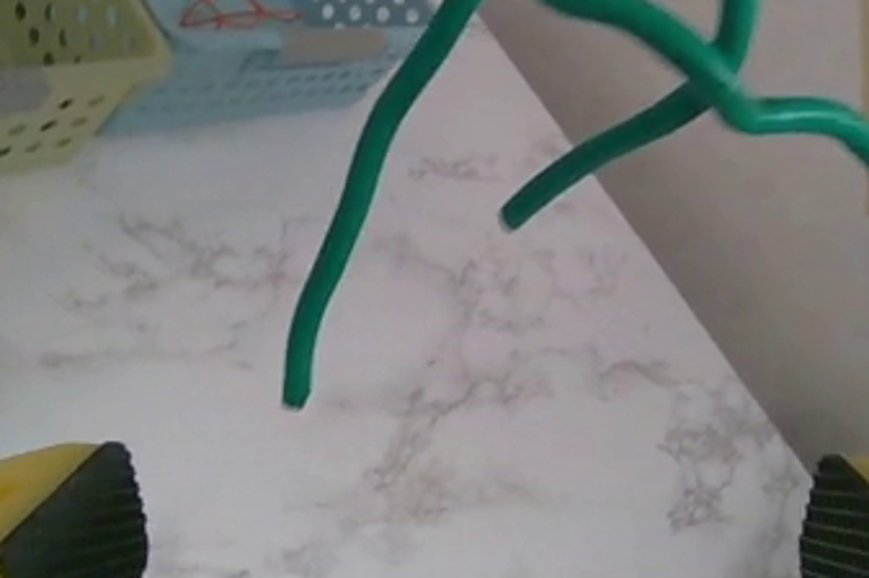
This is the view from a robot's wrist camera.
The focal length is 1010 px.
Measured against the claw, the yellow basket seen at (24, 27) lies left.
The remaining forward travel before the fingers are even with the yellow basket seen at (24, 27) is 37 centimetres.
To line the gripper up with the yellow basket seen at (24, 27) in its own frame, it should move 21 centimetres left and 9 centimetres down.
